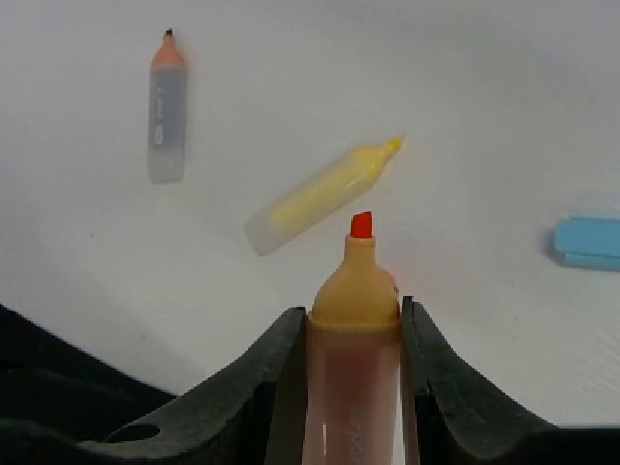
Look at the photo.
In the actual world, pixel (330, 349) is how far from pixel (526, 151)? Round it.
21 centimeters.
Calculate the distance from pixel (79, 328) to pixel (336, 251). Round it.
18 centimeters.
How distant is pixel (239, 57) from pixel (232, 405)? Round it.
33 centimeters.
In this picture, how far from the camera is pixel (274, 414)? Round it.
9 centimeters.
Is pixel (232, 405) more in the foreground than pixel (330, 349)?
Yes.
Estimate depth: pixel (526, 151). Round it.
30 centimeters.
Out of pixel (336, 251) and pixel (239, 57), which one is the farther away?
Pixel (239, 57).
